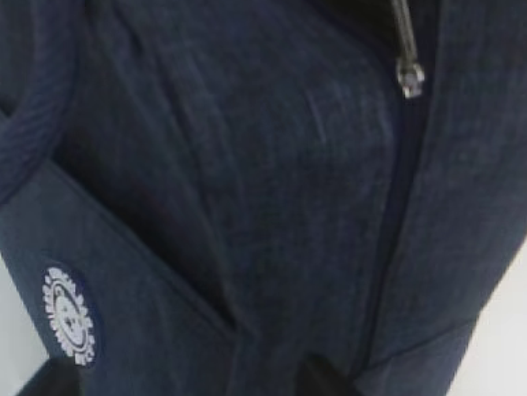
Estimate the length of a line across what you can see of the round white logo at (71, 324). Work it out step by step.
Real size ≈ 3.5 cm
Opposite edges: (50, 268), (87, 365)
Size in the image = √((87 − 50)² + (365 − 268)²) = 104 px
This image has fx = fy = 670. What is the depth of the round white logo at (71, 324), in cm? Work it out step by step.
Depth = focal length × real size / size in the image = 670 × 3.5 / 104 = 22.5 cm
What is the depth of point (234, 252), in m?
0.135
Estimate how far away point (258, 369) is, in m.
0.152
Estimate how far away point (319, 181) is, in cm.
13.3
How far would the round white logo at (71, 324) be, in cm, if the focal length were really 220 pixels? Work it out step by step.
Depth = focal length × real size / size in the image = 220 × 3.5 / 104 = 7.4 cm
